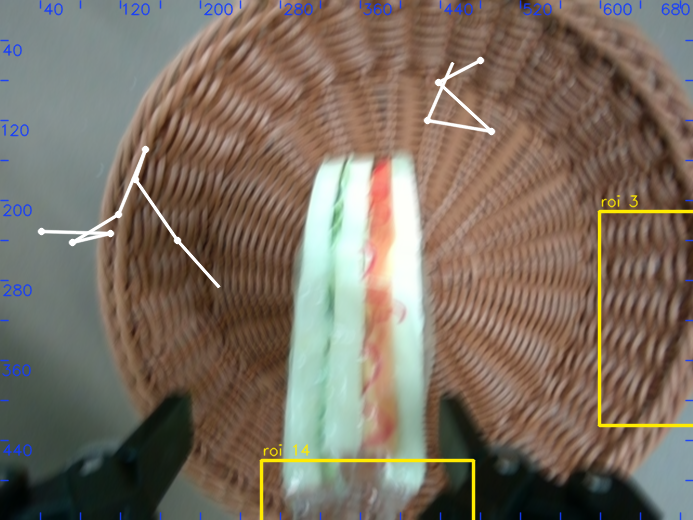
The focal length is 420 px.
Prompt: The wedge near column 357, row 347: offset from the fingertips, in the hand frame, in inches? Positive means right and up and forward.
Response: 0.6, 1.0, -0.3

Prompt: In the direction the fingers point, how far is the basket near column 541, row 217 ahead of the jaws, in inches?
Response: 3.0

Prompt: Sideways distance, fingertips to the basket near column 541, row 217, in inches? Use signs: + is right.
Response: 4.6

